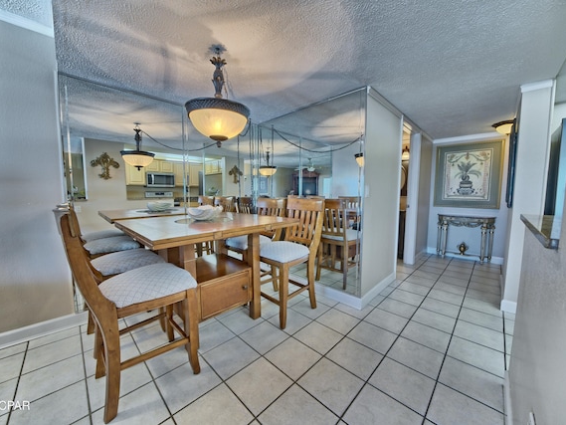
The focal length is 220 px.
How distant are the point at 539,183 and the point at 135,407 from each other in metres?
3.44

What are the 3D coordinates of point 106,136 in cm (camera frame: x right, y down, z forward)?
(-191, -82, 236)

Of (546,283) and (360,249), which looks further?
(360,249)

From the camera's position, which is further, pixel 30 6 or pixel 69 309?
pixel 69 309

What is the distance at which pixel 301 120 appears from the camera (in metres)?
2.98

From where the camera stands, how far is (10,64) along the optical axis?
59.1 inches

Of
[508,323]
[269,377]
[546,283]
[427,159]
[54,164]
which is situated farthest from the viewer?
[427,159]

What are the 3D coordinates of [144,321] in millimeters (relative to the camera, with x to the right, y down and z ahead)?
(-903, 710, 1428)

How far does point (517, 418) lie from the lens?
0.97 metres

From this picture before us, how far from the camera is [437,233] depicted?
4.15 meters

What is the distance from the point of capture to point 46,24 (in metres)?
1.53

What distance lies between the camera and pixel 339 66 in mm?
1752

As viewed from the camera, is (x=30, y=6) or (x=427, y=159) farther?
(x=427, y=159)

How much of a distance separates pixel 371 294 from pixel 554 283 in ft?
5.81

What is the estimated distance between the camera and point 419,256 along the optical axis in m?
3.90

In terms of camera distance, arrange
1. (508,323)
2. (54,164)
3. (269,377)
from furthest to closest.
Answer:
(508,323) → (54,164) → (269,377)

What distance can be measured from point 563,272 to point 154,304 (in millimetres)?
1582

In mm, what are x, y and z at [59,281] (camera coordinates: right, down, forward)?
(-1798, 548, 1737)

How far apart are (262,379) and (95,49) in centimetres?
250

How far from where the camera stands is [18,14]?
1.45 metres

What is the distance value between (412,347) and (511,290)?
140cm

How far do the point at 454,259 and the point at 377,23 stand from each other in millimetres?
3949

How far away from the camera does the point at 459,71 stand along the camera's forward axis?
70.9 inches
